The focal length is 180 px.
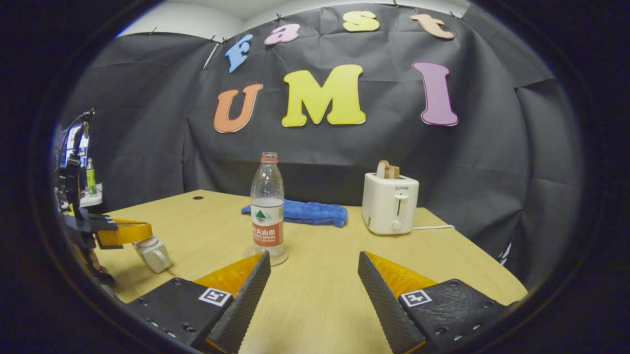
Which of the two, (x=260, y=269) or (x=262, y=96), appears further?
(x=262, y=96)

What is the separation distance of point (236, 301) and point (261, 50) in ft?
4.08

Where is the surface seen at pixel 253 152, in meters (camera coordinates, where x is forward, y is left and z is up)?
(0.768, 0.276, 0.126)

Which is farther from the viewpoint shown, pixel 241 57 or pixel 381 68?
pixel 241 57

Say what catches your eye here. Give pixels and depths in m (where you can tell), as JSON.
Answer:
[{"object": "table", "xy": [321, 306], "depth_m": 0.187}, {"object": "coaster", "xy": [272, 257]}]

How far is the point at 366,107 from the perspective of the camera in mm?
595

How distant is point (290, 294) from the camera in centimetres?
21.3

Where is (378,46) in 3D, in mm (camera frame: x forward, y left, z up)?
(565, -289, 676)

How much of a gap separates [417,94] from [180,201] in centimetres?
111.7

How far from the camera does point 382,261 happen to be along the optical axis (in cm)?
11.8

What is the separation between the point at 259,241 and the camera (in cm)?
30.1

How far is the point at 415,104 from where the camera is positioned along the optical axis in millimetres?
516

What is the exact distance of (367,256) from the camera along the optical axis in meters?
0.13

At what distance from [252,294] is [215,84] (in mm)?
1344

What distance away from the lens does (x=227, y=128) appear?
2.760 feet

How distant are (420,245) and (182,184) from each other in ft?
4.51

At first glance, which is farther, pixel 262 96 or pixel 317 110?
pixel 262 96

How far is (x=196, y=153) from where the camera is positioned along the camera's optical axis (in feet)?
3.18
